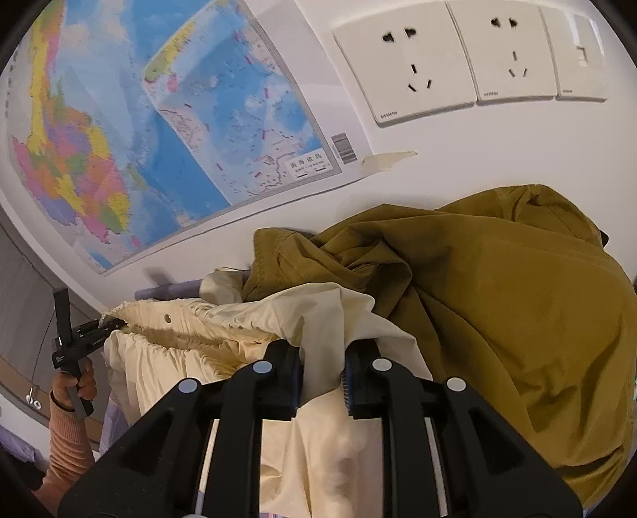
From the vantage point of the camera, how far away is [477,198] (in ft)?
0.584

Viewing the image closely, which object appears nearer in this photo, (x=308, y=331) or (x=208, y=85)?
(x=308, y=331)

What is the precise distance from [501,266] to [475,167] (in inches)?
3.49

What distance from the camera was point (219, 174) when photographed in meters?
0.228

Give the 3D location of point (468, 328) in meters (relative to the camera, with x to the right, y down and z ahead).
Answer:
(0.101, 0.045, 0.136)

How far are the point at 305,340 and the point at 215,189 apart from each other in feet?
0.704

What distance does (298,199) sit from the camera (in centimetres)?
23.7

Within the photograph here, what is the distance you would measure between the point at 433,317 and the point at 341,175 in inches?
5.57

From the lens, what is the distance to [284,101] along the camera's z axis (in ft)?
0.548

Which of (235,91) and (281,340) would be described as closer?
(281,340)

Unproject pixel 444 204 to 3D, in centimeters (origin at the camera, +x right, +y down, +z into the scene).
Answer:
(11.9, -5.1, 20.2)

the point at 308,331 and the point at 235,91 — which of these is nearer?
the point at 308,331

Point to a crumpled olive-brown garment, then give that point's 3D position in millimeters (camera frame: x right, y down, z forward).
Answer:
(497, 318), at (124, 40, 130)

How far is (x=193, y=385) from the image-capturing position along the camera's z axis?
0.062 metres

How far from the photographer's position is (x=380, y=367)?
0.073m

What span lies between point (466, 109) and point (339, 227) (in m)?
0.155

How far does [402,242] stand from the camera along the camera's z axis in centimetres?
18.4

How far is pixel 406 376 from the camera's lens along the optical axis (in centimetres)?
6.7
